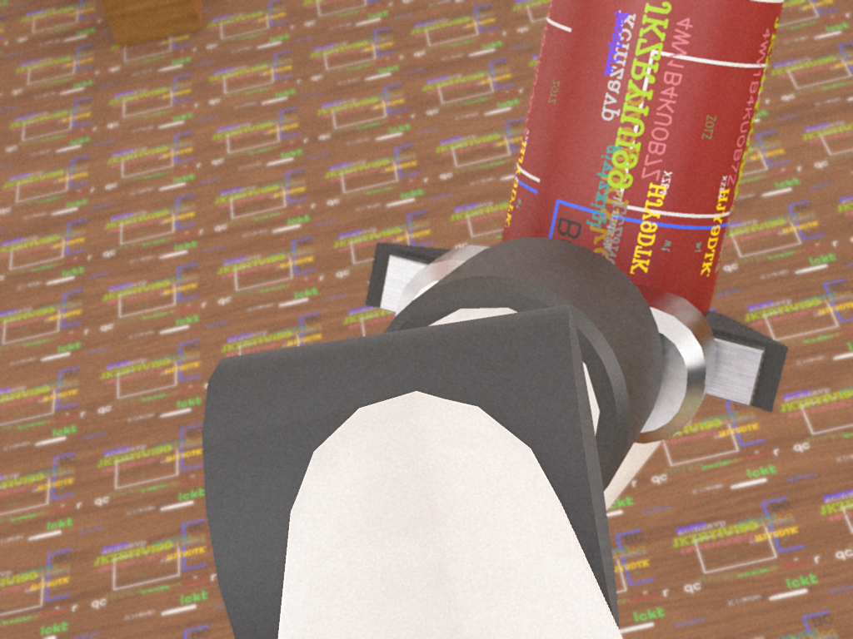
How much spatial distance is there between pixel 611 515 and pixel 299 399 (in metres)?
1.813

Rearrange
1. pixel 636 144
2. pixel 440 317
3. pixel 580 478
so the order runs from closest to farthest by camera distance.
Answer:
pixel 580 478
pixel 440 317
pixel 636 144

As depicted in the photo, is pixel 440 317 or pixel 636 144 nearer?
pixel 440 317

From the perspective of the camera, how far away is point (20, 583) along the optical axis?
89.90 inches

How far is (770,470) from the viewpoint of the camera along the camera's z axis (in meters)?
2.181

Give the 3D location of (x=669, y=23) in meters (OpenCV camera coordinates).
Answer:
(0.077, -0.093, 0.568)

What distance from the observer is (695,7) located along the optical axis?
1.859 feet

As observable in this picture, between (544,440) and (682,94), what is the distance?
0.226 metres

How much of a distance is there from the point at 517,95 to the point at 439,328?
8.179 feet

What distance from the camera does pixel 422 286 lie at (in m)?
0.550

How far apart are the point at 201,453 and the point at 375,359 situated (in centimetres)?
202.6

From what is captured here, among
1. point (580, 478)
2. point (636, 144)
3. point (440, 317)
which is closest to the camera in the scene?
point (580, 478)

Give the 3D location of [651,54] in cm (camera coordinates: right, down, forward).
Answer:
(7.2, -8.4, 57.1)

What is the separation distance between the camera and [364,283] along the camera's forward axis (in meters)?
2.597

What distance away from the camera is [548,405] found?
0.381 metres

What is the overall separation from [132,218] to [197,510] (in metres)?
0.672

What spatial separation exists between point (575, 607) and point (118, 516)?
2.129 meters

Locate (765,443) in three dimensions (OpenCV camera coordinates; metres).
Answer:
(0.418, 0.153, 2.214)

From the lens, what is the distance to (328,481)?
1.147 feet

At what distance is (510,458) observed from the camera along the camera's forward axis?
1.144ft

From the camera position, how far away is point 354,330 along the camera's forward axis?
8.279 feet

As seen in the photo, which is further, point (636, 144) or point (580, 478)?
point (636, 144)
